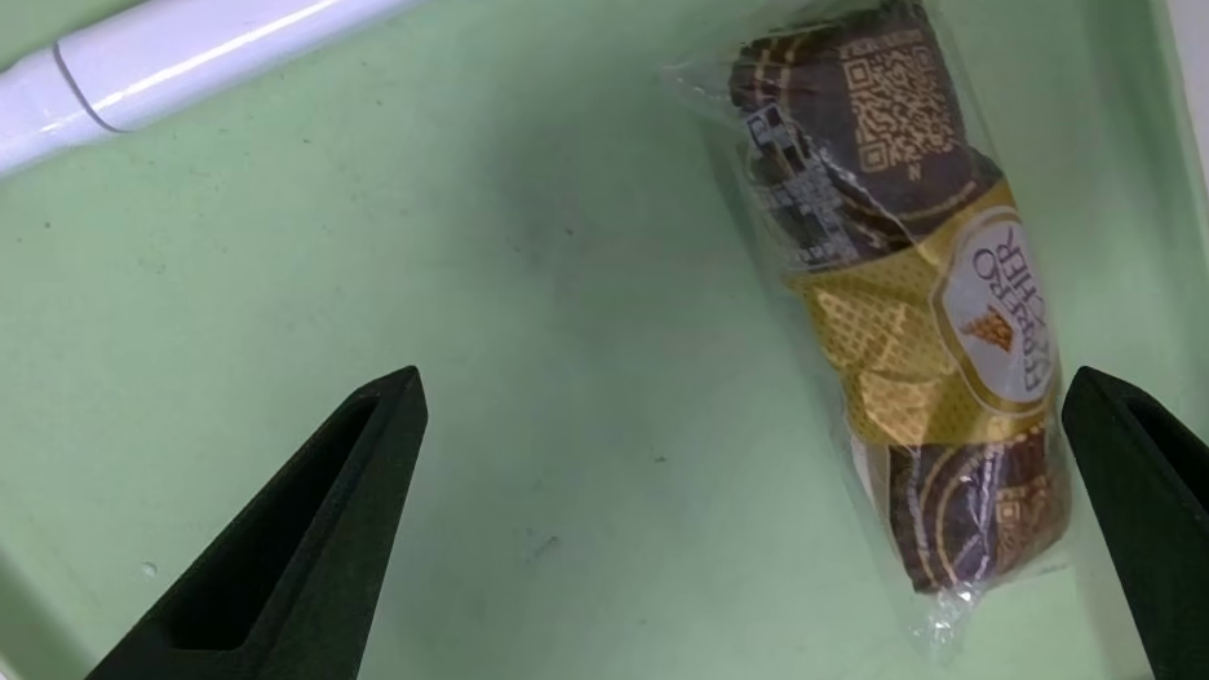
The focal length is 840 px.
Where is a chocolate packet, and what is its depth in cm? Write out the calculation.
Position in the image: (877, 189)
Opposite edges: (818, 344), (1029, 250)
Size in pixels = √((1029 − 818)² + (344 − 250)²) = 231 px
Actual size ≈ 4.0 cm
Depth = focal length × actual size ÷ size in pixels = 840 × 4.0 ÷ 231 = 14.5 cm
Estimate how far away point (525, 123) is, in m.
0.16
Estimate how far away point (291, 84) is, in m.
0.16
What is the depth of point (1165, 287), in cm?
18.1
